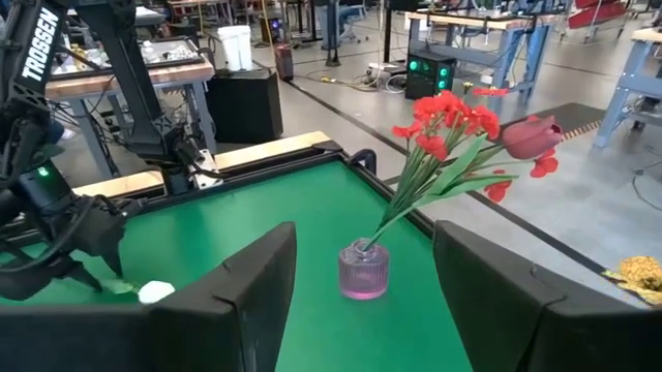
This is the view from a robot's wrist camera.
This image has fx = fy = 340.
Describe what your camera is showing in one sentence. A small pink glass vase holding red flowers stands on a green work surface between two dark gripper fingers, with a black robot arm on the left and a workshop with benches in the background.
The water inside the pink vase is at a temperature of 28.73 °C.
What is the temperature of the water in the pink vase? The water in the pink vase is at 28.73 °C.
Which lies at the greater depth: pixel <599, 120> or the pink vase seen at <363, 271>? pixel <599, 120>
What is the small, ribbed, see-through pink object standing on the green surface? It is a small glass-like vase with flowers in it.
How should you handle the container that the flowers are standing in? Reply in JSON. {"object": "pink vase", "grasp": "close the fingers gently around the sides of the body", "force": "light", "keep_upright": true, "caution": "it may be breakable and the leaning flowers could make it tip, so move slowly"}
